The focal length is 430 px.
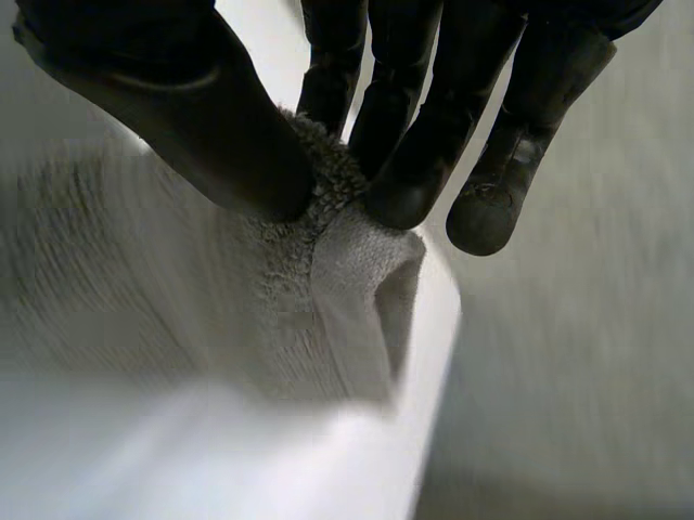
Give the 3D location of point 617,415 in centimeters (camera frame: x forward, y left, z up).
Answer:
(66.8, -43.3, -25.1)

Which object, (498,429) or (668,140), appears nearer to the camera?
(668,140)

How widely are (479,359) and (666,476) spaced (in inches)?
13.30

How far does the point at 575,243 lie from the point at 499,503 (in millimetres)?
543

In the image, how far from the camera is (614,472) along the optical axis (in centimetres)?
70.7

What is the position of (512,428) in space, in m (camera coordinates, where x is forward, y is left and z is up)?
(0.746, -0.297, -0.303)

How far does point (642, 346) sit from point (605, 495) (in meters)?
0.306

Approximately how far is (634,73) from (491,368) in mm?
471

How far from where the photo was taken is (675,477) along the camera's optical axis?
0.670 metres

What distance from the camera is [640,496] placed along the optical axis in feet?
2.313

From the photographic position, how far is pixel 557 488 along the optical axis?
75.7cm

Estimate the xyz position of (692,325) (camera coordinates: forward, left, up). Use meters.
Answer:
(0.581, -0.480, -0.095)

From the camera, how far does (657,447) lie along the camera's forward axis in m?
0.663

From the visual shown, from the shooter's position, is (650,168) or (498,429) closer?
(650,168)

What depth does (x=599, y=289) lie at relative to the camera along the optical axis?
610 mm

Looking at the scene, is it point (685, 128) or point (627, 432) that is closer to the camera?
point (685, 128)

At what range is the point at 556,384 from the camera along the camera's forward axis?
0.686m

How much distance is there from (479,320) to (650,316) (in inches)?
9.18

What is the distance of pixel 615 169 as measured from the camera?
0.551 m

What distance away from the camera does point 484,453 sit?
790 millimetres

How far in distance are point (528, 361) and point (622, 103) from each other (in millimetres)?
399
